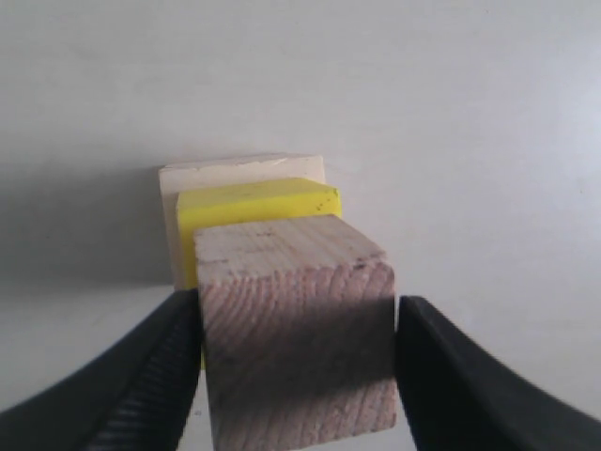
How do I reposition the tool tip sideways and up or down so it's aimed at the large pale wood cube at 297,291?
0.2 centimeters left; 1.6 centimeters up
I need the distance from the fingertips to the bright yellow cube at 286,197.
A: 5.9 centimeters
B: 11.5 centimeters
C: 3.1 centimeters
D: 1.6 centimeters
A
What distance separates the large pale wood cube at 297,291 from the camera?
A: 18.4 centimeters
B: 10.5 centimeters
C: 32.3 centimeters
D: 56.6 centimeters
B
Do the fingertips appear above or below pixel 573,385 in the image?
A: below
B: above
B
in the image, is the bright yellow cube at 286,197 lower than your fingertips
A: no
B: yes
A
